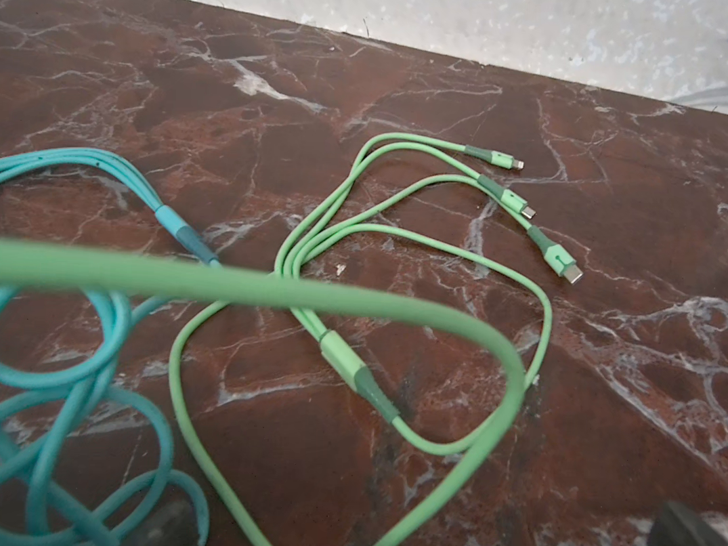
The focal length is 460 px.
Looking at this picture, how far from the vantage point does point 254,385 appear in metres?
0.188

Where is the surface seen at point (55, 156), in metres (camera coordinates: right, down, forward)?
(-0.155, -0.056, 0.255)

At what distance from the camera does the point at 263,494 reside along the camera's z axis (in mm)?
163

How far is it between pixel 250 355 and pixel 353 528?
7.5cm

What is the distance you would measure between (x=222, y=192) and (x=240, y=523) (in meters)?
0.156

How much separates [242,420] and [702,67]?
45.5 centimetres

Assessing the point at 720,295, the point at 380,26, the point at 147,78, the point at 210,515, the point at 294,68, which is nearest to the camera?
the point at 210,515

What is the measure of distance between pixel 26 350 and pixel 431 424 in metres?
0.157

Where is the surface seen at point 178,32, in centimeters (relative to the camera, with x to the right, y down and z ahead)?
(-13.7, -17.0, 36.1)

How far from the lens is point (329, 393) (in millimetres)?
187

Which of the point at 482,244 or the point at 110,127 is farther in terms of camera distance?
the point at 110,127

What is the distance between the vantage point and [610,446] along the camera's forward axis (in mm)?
178

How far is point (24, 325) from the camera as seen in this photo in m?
0.200

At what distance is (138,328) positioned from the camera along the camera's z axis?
0.661 ft

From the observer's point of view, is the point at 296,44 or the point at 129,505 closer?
the point at 129,505

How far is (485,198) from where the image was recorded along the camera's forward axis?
0.875 feet

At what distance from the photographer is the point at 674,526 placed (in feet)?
0.264

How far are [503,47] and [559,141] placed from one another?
140 mm

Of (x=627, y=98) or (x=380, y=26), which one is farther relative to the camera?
(x=380, y=26)

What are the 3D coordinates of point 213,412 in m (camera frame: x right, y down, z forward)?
(-0.054, 0.048, 0.181)

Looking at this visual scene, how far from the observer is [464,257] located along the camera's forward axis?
236 mm

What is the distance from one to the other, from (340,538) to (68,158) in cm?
21.7

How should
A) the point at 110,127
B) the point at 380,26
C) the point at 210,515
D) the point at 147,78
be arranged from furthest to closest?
the point at 380,26 → the point at 147,78 → the point at 110,127 → the point at 210,515
